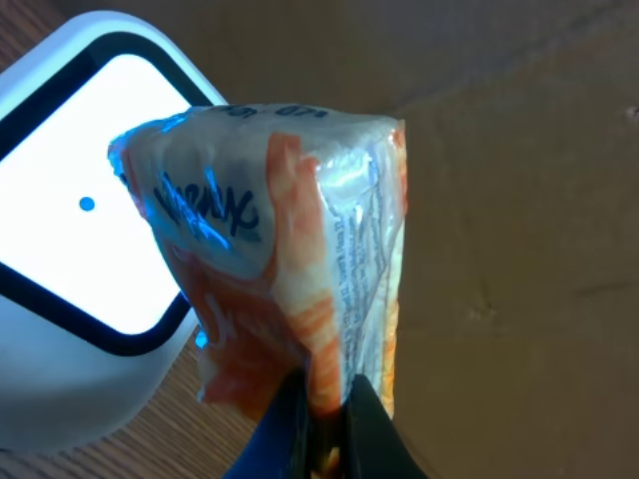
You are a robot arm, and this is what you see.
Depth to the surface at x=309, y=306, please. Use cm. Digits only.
7.0

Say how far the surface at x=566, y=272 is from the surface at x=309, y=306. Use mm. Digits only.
230

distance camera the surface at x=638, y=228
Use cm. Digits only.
21.7

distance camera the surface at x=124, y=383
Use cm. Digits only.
13.2

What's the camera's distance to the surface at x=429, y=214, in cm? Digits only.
25.0

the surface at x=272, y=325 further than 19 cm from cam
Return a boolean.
false

